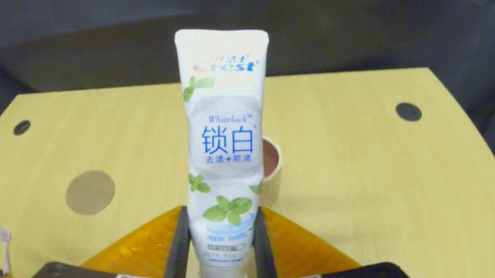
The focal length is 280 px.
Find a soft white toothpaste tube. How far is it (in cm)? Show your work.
Pixel: (223, 140)
Edge pixels: (189, 160), (263, 160)
Size in pixels = 263 - 189 = 74 px
True size ≈ 3.2 cm
Depth = focal length * true size / size in pixels = 280 * 3.2 / 74 = 12.1 cm
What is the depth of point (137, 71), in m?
0.62
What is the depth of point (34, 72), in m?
0.64
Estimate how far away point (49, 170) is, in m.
0.42
